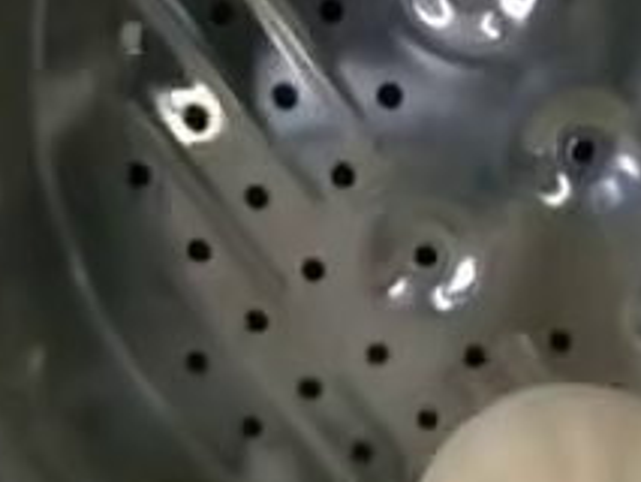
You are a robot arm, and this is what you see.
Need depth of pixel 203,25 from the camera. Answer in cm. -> roughly 27.1 cm
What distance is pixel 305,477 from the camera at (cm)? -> roughly 30.5 cm
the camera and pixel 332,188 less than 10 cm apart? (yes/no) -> no
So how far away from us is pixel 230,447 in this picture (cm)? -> roughly 30.6 cm
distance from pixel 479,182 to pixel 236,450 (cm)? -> roughly 11.0 cm
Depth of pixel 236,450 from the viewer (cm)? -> roughly 30.6 cm
